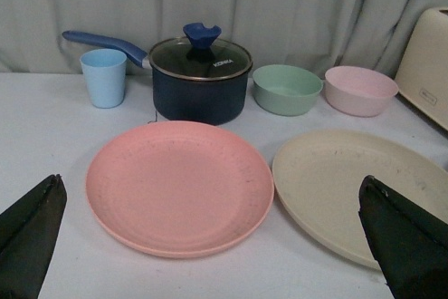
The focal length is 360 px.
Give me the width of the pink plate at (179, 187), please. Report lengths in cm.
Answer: about 21.9 centimeters
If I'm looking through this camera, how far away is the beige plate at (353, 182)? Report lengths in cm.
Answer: about 46.3 centimeters
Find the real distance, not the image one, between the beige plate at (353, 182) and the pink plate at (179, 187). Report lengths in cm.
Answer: about 22.4 centimeters
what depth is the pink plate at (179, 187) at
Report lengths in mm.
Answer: about 459 millimeters
